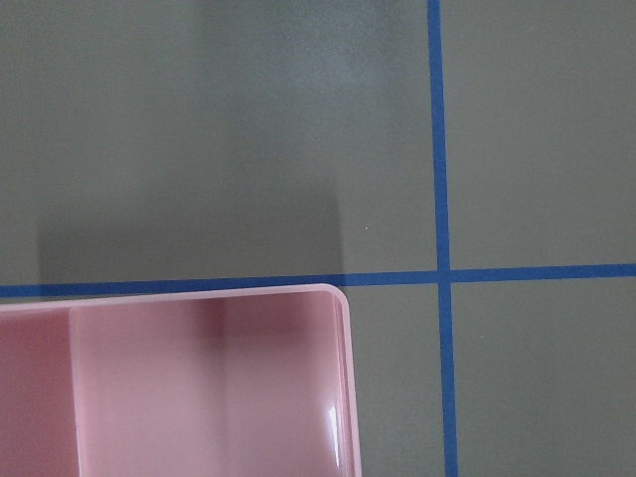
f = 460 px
(1) What depth would a depth sensor at the camera report for the spot at pixel <338, 202> (inches)? Format: JSON
Solution: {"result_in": 14.8}
(2) From this vantage point, how far off is the spot at pixel <249, 265> (inches)? Format: JSON
Solution: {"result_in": 14.9}
(3) Find the distance between the spot at pixel <48, 457> and the camera. I need it in inches. Format: JSON
Solution: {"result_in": 13.9}
(4) What's the straight distance from the spot at pixel <550, 233> over to the spot at pixel <92, 114> (inches)? Format: JSON
Solution: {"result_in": 15.3}
(5) Need depth of the spot at pixel <574, 380> from the camera. I need it in inches. Format: JSON
Solution: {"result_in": 14.4}
(6) 10 in — is the spot at pixel <92, 114> closer than that to the camera? Format: JSON
Solution: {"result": false}
(7) Checking: how far is the spot at pixel <550, 233> from my camera right now (inches)? Format: JSON
Solution: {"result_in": 14.4}
